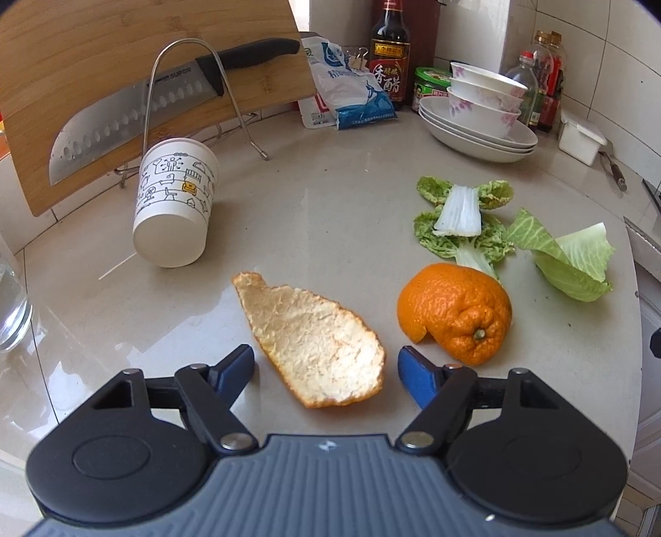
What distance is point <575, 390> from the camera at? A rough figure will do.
14 cm.
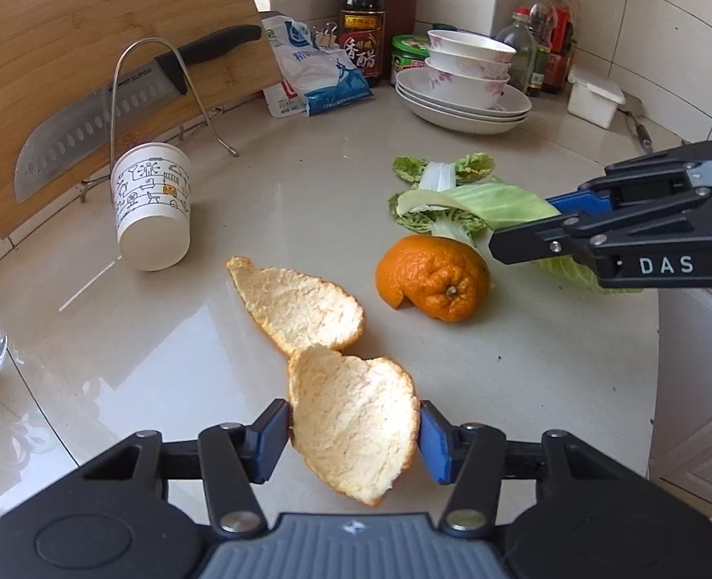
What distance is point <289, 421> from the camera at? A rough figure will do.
14 cm.
